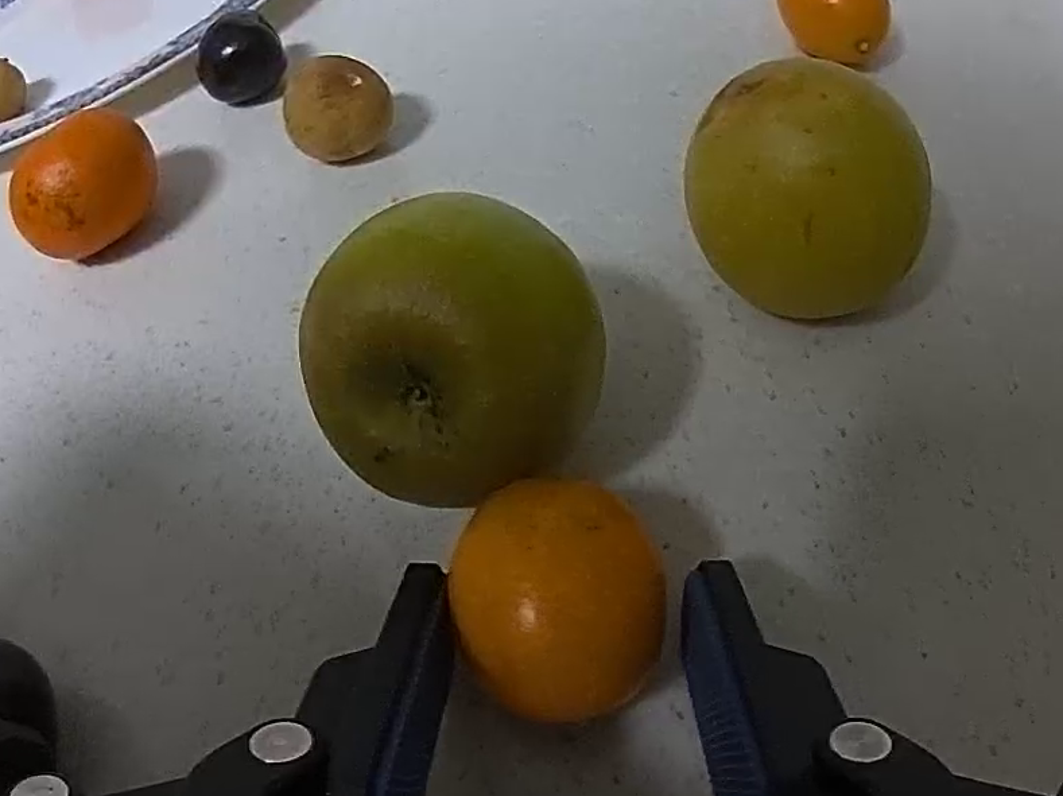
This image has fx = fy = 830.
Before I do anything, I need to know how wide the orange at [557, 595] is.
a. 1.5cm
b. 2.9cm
b
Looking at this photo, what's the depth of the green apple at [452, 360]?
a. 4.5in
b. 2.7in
a
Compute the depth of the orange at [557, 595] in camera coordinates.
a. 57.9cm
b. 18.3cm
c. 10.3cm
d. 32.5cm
c
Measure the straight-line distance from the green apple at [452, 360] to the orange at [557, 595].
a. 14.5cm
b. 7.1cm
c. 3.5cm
c
